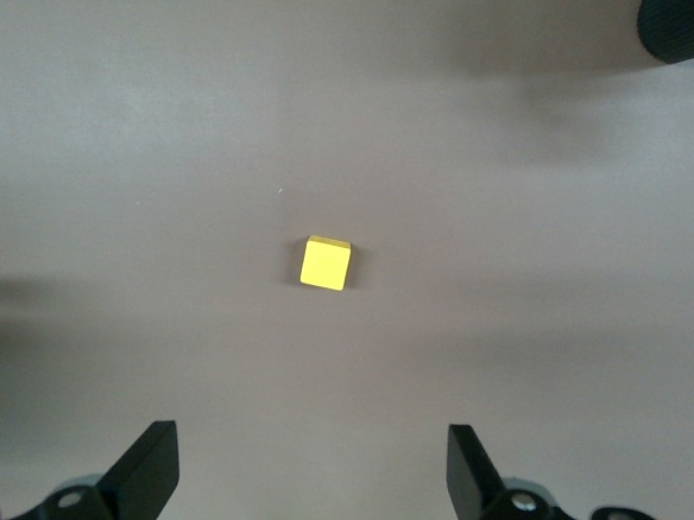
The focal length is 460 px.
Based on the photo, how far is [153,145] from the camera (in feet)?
1.774

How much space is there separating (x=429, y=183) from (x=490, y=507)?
474mm

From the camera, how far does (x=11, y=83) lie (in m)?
0.528

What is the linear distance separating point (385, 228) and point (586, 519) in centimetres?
50.5

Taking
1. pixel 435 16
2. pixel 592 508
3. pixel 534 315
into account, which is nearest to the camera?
pixel 435 16

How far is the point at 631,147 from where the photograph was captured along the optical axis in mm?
542

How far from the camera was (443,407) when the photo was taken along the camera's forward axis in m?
0.603

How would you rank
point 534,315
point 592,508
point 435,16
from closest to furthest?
point 435,16 < point 534,315 < point 592,508

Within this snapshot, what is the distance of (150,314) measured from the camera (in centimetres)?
57.9

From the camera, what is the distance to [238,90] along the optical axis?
0.530 meters

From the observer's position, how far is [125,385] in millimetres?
597

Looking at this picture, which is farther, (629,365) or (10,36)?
(629,365)

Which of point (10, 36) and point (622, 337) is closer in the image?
point (10, 36)

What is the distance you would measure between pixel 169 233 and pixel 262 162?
144 mm

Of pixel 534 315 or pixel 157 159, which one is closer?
pixel 157 159

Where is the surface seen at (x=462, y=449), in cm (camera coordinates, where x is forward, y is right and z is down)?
(12.8, 3.3, 5.4)

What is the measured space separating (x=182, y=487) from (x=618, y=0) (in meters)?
0.811

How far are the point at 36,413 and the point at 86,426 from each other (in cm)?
6.8

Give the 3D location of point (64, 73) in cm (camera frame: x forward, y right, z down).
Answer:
(52.6, -32.3, -21.4)

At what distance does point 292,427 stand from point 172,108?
0.427m

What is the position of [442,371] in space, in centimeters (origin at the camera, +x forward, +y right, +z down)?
(59.4, 12.4, 14.4)

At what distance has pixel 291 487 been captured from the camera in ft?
2.053

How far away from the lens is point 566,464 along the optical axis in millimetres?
619
